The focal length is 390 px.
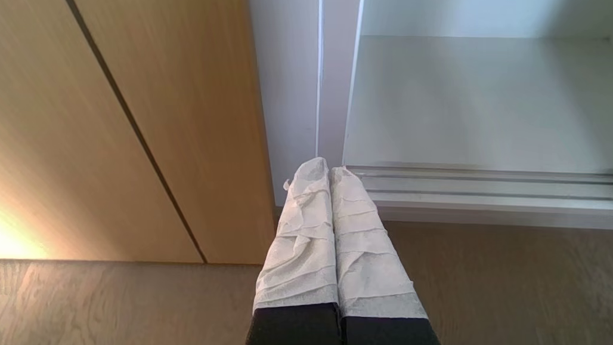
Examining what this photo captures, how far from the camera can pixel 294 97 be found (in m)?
0.59

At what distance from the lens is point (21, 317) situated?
737 mm

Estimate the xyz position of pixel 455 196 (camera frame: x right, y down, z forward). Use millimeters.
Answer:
(324, 54, 862)

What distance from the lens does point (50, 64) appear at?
38.9 centimetres

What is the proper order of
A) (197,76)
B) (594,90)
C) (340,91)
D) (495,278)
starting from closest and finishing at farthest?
(197,76) < (340,91) < (495,278) < (594,90)

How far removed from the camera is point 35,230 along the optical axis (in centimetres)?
67.2

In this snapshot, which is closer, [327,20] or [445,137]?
[327,20]

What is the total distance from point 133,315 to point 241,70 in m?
0.59

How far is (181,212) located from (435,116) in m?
0.67

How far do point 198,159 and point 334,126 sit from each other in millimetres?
242

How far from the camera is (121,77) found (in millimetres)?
404

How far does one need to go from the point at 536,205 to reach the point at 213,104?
0.74 meters

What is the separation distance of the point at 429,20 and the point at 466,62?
0.17 meters

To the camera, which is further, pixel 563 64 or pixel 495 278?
pixel 563 64

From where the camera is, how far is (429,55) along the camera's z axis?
114.2cm

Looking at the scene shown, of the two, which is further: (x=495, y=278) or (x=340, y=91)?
(x=495, y=278)

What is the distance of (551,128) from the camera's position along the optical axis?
38.60 inches

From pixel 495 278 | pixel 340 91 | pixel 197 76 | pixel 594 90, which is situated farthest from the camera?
pixel 594 90

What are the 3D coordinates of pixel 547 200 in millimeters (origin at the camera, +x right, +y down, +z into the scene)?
(519, 62, 857)

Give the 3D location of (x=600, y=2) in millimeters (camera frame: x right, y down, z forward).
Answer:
(793, -459, 1111)

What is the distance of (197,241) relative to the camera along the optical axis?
71.2 centimetres

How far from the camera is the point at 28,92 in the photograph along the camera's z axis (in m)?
0.42

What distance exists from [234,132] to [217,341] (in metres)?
0.45
